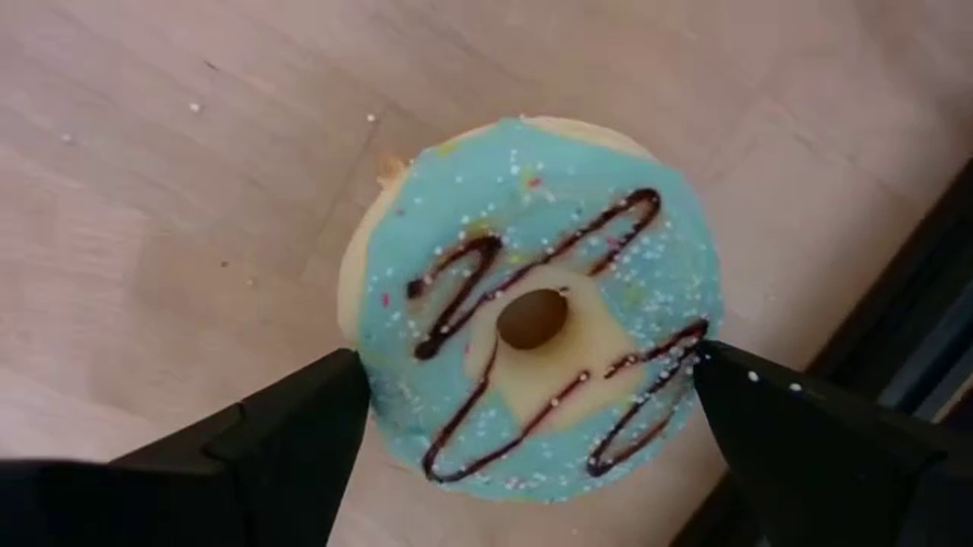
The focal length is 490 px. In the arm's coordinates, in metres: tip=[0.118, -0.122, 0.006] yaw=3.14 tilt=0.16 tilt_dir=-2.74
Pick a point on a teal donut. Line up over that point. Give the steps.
Teal donut: pixel (529, 325)
Where the gripper would land: (537, 360)
Gap right in the picture ~ -0.001 m
Gap up in the picture ~ 0.007 m
Picture right, in the arm's axes = (cos(yaw), sin(yaw)) = (cos(3.14), sin(3.14)) = (-1.000, 0.002)
Picture up, in the arm's axes = (-sin(yaw), cos(yaw)) = (-0.002, -1.000)
Move = gap right * picture right + gap up * picture up = -0.001 * (-1.000, 0.002) + 0.007 * (-0.002, -1.000) = (0.001, -0.007) m
New position = tip + move = (0.118, -0.122) + (0.001, -0.007) = (0.119, -0.129) m
Distance to move = sqrt(0.001**2 + (-0.007)**2) = 0.007 m
Lined up already (within 0.02 m)? 0.007 < 0.02, so yes
